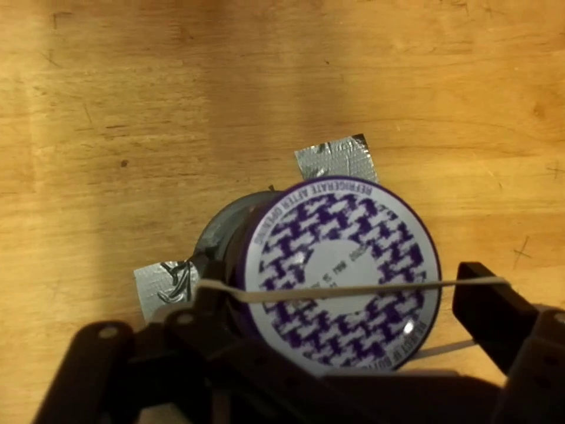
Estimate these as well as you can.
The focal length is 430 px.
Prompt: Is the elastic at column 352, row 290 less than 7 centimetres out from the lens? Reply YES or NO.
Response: NO.

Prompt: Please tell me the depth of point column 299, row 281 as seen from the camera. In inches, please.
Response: 5.3 inches.

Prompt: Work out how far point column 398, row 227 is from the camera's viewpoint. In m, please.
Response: 0.141 metres.

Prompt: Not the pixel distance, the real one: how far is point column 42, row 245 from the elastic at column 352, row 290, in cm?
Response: 19.5 centimetres.

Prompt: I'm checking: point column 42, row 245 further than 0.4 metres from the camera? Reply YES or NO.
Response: NO.

